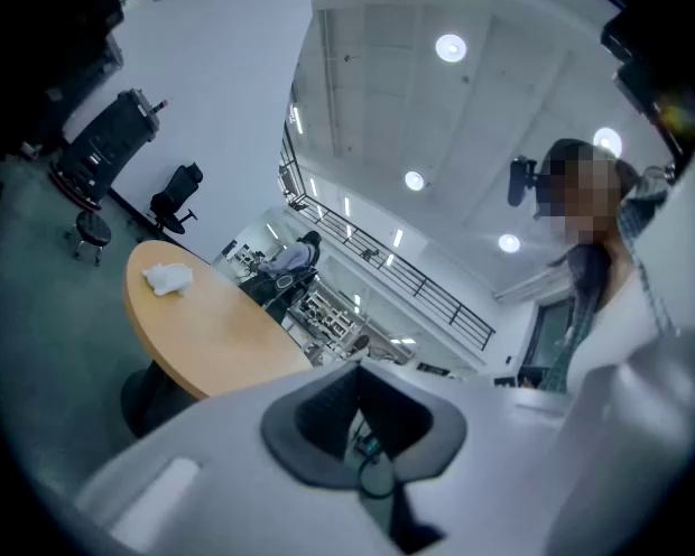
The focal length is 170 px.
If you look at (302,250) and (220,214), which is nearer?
(302,250)

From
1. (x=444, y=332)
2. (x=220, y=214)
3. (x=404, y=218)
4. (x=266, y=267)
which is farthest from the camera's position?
(x=404, y=218)

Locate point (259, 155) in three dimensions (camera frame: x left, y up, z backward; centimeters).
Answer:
(141.6, 198.6, -219.5)

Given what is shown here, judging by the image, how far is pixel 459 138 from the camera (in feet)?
9.446

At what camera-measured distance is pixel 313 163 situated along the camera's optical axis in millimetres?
6104

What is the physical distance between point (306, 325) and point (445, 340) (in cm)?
352.3

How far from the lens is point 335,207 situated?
302.52 inches

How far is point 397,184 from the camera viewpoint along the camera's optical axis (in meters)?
5.020

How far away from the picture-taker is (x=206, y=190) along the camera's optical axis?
188.6 centimetres

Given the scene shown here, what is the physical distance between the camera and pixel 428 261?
463.4 centimetres

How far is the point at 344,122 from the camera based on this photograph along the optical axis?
435.7 centimetres

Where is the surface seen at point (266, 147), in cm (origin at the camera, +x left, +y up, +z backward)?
(131.1, 211.7, -217.9)

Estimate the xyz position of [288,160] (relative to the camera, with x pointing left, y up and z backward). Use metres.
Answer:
(1.681, 3.361, -4.134)

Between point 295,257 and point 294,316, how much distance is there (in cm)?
88.1

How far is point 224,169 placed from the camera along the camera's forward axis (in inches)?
75.53

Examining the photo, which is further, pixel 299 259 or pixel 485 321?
pixel 485 321

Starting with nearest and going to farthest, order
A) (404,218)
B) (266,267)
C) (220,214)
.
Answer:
(266,267), (220,214), (404,218)

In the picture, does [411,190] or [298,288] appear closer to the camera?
[298,288]

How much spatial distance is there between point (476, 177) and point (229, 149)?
5.191m

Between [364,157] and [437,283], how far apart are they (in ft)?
15.390

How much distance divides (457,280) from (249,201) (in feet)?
17.672

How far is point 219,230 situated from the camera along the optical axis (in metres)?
2.493

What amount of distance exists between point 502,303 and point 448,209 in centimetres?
323.1
